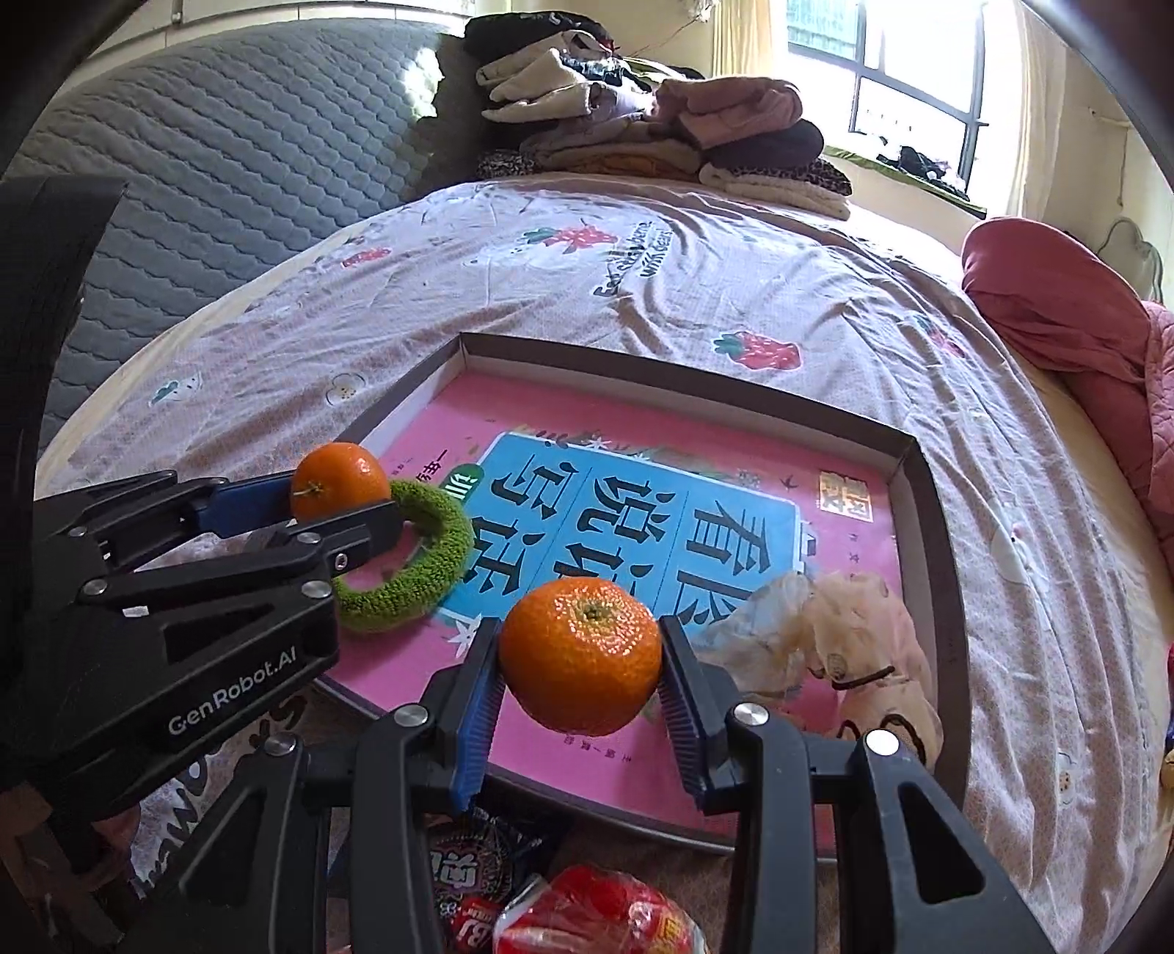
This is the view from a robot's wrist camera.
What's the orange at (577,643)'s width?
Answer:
Looks like 3.7 cm.
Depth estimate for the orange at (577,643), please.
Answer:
9.4 cm.
